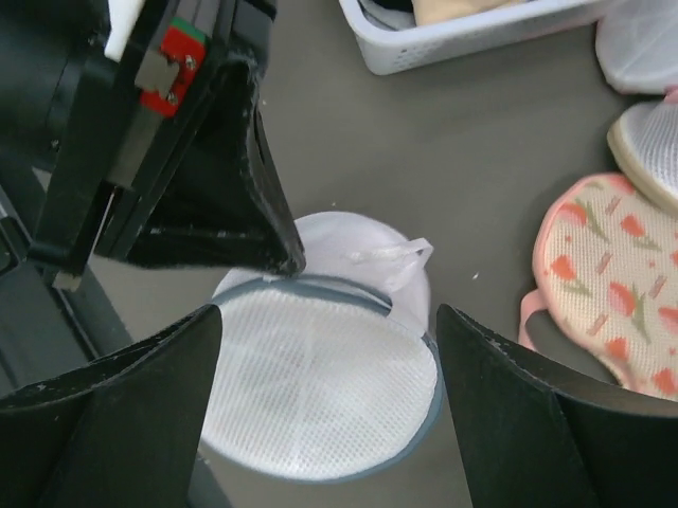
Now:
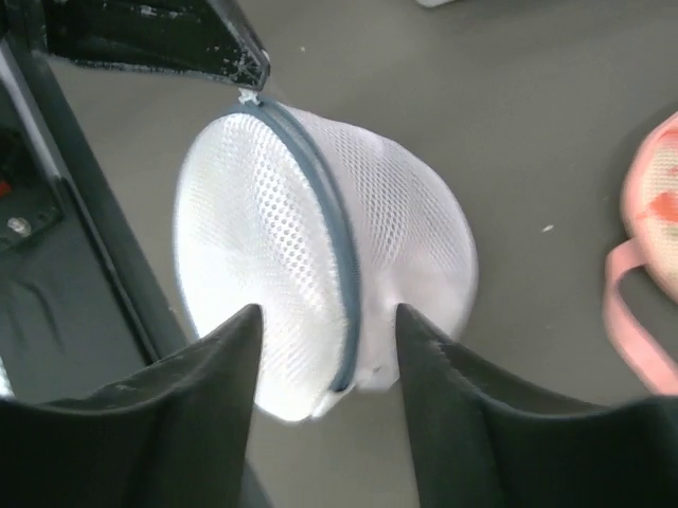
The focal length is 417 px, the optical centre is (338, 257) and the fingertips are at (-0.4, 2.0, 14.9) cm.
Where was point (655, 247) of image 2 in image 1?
[554, 297]
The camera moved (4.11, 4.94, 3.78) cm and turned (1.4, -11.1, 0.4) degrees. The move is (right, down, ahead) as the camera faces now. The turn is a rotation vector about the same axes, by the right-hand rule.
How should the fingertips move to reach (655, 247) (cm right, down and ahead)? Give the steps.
Same point in image 1: (554, 297)
Lens distortion: small
With the camera's turn undone = (554, 297) rotated by (-1.4, 11.1, -0.4) degrees = (671, 311)
Shift in y = 311 − 247 = 64 px
Pixels from centre = 311 − 257 = 54 px
Depth = (focal length × move down − pixels from centre × move ahead) ÷ shift = (417 × 4.94 − 54 × 3.78) ÷ 64 = (2059.98 − 204.12) ÷ 64 = 1855.86 ÷ 64 = 29.0 cm
Right of the camera ≈ 22.3 cm
Down from the camera ≈ -0.7 cm
Offset = (right, down, depth) − fingertips = (22.3, -0.7, 29.0) − (-0.4, 2.0, 14.9) = (22.7, -2.7, 14.1) cm
Between the fingers? no
